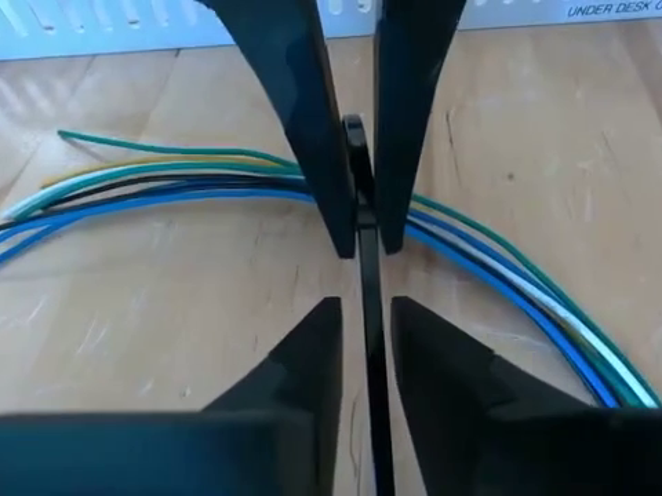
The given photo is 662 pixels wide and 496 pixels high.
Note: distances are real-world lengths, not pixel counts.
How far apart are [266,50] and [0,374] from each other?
0.127 meters

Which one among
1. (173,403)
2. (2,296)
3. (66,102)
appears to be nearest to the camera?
(173,403)

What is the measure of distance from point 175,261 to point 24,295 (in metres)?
0.052

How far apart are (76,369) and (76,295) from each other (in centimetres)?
2.7

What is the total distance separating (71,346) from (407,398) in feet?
0.360

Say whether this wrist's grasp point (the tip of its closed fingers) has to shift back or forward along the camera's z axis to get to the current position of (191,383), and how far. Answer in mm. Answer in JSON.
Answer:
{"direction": "forward", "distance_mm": 23}

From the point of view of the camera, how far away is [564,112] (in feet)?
0.633

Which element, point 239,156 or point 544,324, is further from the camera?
point 239,156

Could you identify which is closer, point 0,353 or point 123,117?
point 0,353

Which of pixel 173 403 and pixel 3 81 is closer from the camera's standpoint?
pixel 173 403

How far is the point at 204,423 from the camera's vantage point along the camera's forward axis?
3.4 cm

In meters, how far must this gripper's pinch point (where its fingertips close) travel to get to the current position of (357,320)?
0.033

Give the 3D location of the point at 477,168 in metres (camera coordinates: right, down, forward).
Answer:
(0.058, -0.031, 0.177)

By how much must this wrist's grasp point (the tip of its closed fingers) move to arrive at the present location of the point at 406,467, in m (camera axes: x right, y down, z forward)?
(0.012, 0.040, 0.009)

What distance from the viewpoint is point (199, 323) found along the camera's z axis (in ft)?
0.469

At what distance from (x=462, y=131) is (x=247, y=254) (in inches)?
4.09

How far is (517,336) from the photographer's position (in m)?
0.138

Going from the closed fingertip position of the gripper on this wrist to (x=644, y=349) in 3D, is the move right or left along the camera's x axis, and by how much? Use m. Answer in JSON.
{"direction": "right", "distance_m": 0.086}

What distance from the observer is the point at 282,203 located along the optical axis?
0.557ft

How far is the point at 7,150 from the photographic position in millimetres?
190

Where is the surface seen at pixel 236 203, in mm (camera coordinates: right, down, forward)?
(-36, -17, 170)

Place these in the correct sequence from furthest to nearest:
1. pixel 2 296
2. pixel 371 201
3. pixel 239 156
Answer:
pixel 239 156 → pixel 2 296 → pixel 371 201

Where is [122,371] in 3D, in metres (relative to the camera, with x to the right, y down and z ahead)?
(-0.064, 0.038, 0.135)

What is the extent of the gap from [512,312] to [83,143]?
18.4cm

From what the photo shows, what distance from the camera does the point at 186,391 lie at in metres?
0.131

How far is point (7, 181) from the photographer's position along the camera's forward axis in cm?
17.9

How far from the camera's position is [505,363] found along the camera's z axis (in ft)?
0.236
